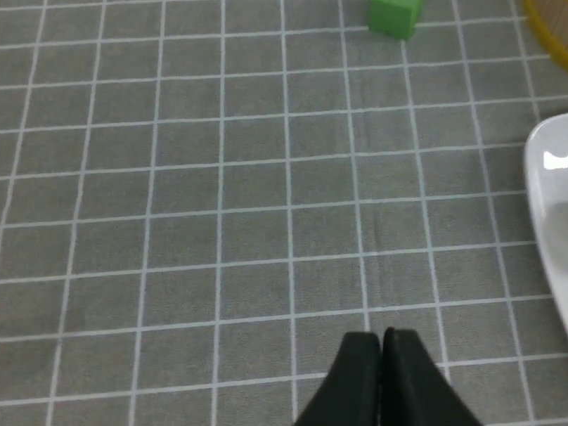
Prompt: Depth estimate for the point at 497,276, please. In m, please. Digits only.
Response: 0.428

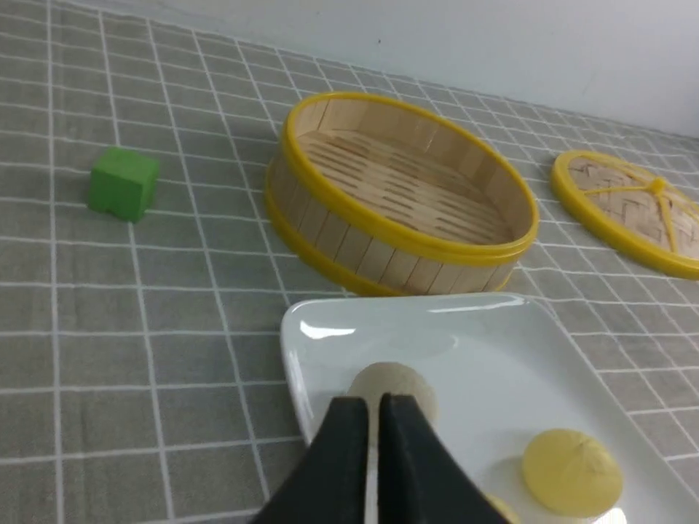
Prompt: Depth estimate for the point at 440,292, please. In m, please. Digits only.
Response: 0.496

